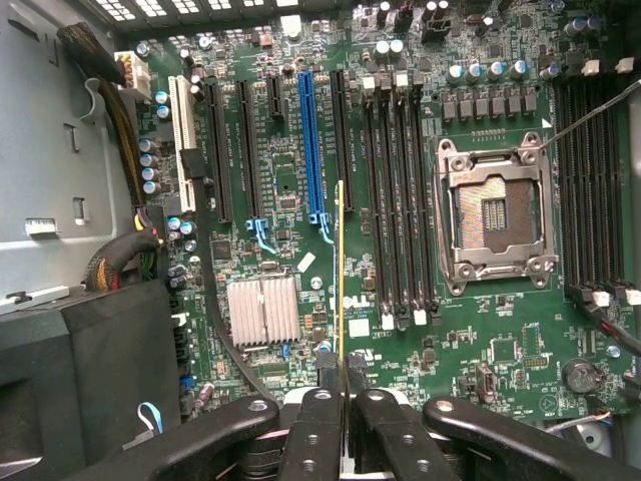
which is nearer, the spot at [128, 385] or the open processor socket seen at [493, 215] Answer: The spot at [128, 385].
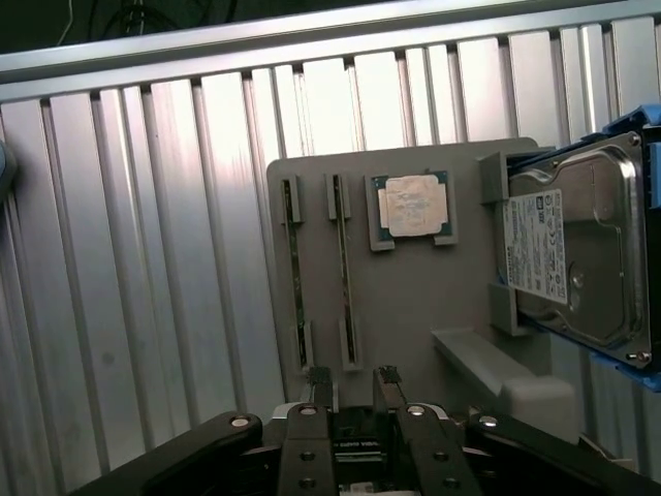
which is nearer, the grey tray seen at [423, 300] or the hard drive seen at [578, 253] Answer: The hard drive.
